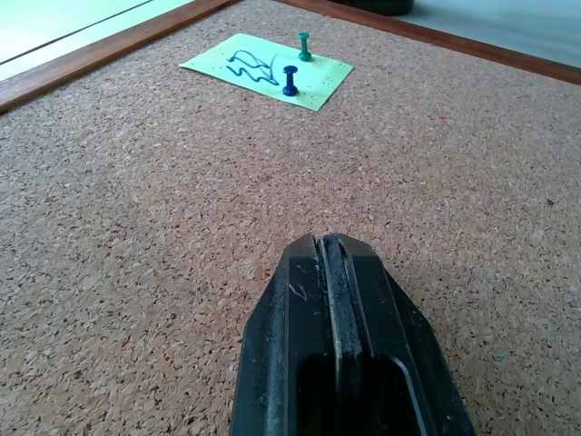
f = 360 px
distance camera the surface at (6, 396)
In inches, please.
Around 3.2 inches.
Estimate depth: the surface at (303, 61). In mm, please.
Around 197 millimeters.
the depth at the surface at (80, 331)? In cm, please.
Around 9.2 centimeters.
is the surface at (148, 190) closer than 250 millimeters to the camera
Yes.
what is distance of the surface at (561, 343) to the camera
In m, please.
Around 0.100 meters.
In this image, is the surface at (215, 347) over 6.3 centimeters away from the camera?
Yes.
